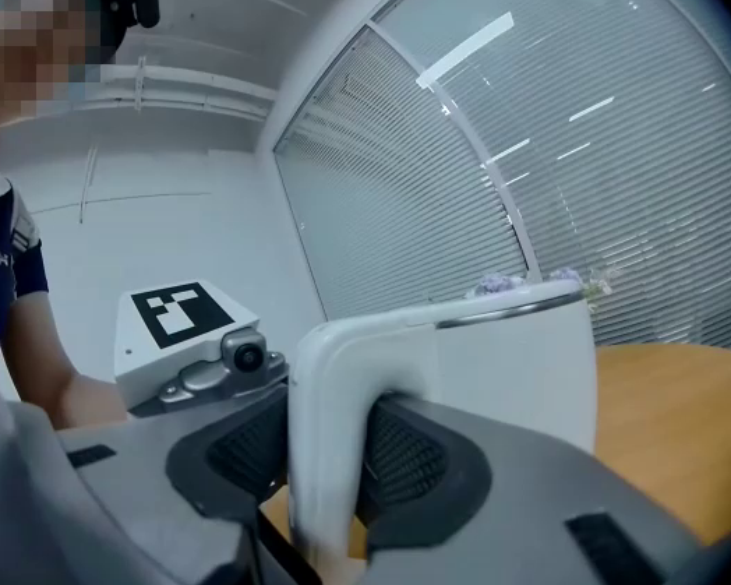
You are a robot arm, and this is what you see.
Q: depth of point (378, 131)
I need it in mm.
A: 730 millimetres
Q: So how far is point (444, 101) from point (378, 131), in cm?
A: 28.4 centimetres
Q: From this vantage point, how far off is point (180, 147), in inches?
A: 35.6 inches
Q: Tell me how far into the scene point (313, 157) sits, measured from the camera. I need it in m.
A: 0.974 metres
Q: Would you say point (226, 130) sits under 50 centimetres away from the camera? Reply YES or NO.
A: NO
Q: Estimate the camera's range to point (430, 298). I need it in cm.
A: 79.2 centimetres
